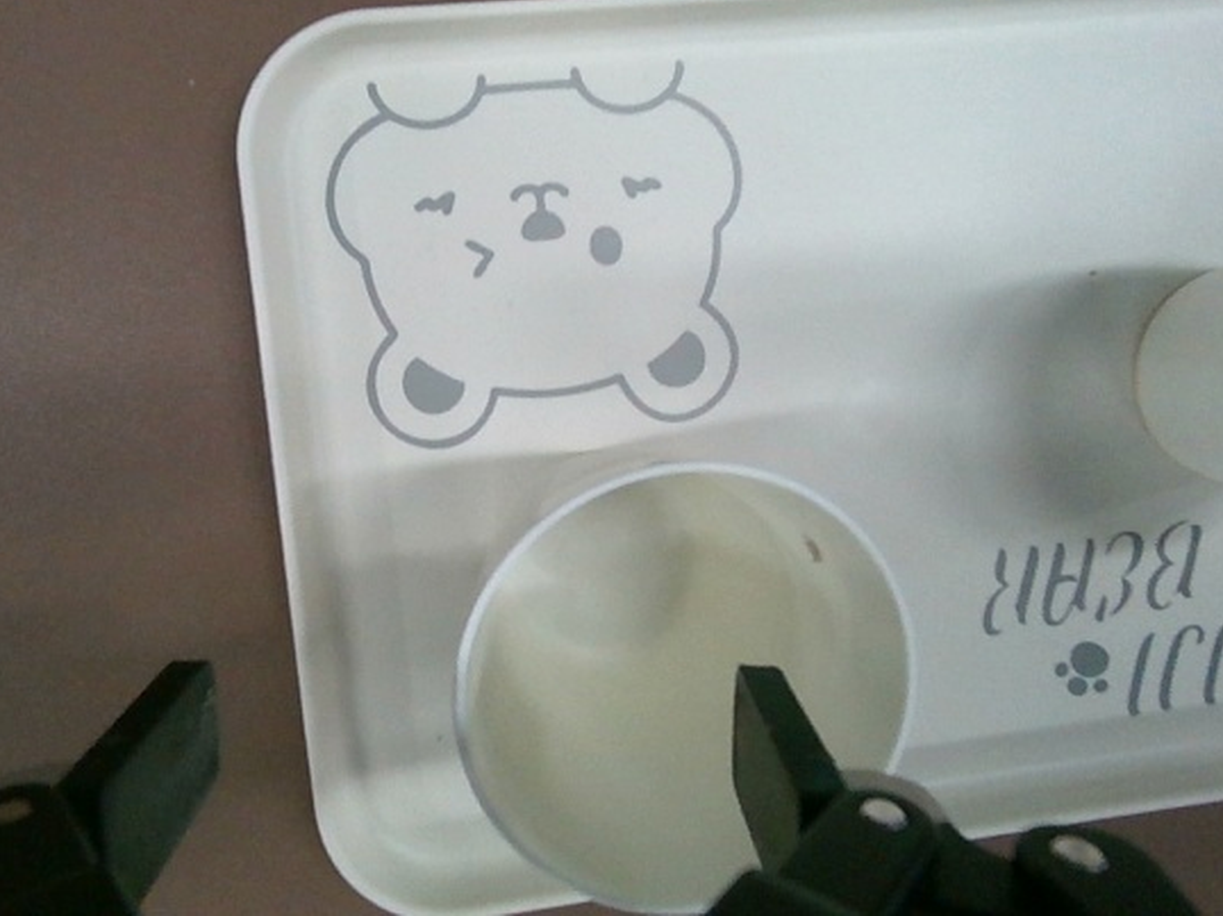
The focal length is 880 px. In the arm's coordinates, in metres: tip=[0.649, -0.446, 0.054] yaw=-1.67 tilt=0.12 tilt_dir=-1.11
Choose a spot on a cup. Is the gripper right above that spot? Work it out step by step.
Cup: pixel (683, 573)
Where the gripper would land: (474, 713)
Error right in the image ≈ 0.055 m
Error up in the image ≈ 0.012 m
Image right, in the arm's axes = (cos(yaw), sin(yaw)) = (cos(-1.67), sin(-1.67)) = (-0.099, -0.995)
Image up, in the arm's axes = (-sin(yaw), cos(yaw)) = (0.995, -0.099)
Move = error right × image right + error up × image up = 0.055 × (-0.099, -0.995) + 0.012 × (0.995, -0.099) = (0.006, -0.056) m
Goal = tip + move = (0.649, -0.446) + (0.006, -0.056) = (0.655, -0.502) m
Distance to move = √(0.006² + (-0.056)²) = 0.056 m
Lined up (within 0.02 m)? 0.056 ≥ 0.02, so no
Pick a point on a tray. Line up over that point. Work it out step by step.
Tray: pixel (858, 232)
Where the gripper would land: (474, 713)
Error right in the image ≈ 0.103 m
Error up in the image ≈ 0.098 m
Image right, in the arm's axes = (cos(yaw), sin(yaw)) = (cos(-1.67), sin(-1.67)) = (-0.099, -0.995)
Image up, in the arm's axes = (-sin(yaw), cos(yaw)) = (0.995, -0.099)
Move = error right × image right + error up × image up = 0.103 × (-0.099, -0.995) + 0.098 × (0.995, -0.099) = (0.087, -0.112) m
Goal = tip + move = (0.649, -0.446) + (0.087, -0.112) = (0.736, -0.558) m
Distance to move = √(0.087² + (-0.112)²) = 0.142 m
Lined up before the move (within 0.02 m)? 0.142 ≥ 0.02, so no
